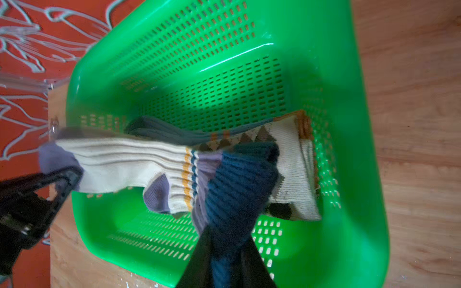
Operator: Were both items moved onto the same ray from the camera without changing their distances, which would be the occluded one, the blue ribbed sock at <161, 132> or the brown-beige argyle sock at <289, 147>?
Robot: the blue ribbed sock
Operator: If the gripper were directly over the brown-beige argyle sock at <289, 147> but should be over the blue ribbed sock at <161, 132>, which way should it shift to correct the error, left or right?
Robot: left
Operator: Suppose the blue ribbed sock at <161, 132> stays put and the gripper edges right from the camera's view. Does the gap between them shrink?
Robot: no
